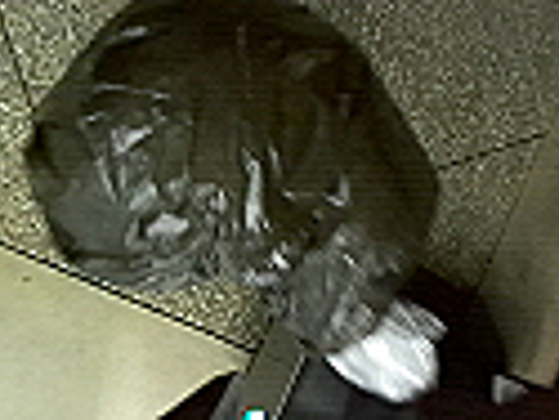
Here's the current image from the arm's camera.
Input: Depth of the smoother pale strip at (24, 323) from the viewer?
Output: about 77.4 cm
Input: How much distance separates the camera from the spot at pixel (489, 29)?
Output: about 94.3 cm
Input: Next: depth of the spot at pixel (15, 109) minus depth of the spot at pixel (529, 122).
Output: about -23.2 cm
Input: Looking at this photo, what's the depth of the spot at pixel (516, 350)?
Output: about 96.4 cm
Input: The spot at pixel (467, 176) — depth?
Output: about 94.6 cm
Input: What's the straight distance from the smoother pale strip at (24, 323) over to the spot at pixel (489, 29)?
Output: about 117.9 cm
